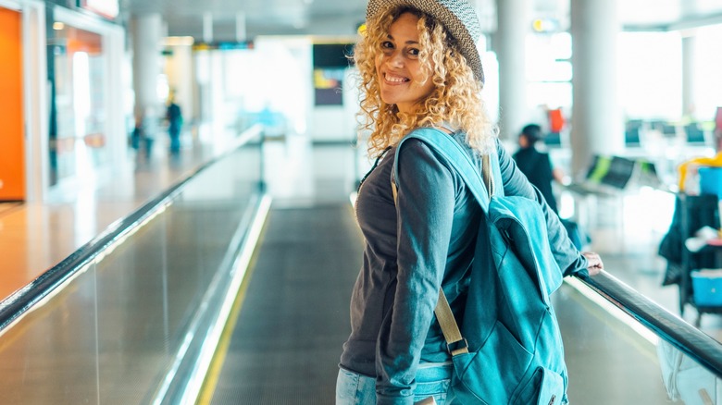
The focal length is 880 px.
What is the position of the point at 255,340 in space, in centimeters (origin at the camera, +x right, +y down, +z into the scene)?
(-81, 106, 674)

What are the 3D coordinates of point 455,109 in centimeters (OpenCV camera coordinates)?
(19, -19, 175)

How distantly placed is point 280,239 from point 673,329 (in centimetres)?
959

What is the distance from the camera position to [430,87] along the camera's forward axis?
6.02 feet

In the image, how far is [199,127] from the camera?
31.8 meters

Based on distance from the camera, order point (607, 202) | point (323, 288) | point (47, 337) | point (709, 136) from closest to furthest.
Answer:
point (47, 337)
point (323, 288)
point (607, 202)
point (709, 136)

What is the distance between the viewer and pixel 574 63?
527 inches

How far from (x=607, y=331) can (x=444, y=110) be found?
5.45 feet

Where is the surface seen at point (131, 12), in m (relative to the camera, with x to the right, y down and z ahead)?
(-6.47, -5.37, 24.81)

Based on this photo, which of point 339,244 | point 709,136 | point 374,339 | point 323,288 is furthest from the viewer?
point 709,136

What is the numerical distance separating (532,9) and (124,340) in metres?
24.3

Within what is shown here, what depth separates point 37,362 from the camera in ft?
8.34

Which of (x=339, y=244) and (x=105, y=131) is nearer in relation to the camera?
(x=339, y=244)

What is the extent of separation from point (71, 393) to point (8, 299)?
715 millimetres

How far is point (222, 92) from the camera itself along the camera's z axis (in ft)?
113

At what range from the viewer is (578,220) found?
11625 millimetres

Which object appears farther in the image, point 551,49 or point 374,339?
point 551,49

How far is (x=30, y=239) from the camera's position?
27.0 ft

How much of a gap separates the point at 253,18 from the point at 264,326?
2171cm

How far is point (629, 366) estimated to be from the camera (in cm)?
278

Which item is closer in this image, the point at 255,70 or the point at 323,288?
the point at 323,288

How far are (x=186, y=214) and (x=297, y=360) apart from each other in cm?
136

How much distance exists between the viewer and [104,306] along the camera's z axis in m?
3.58
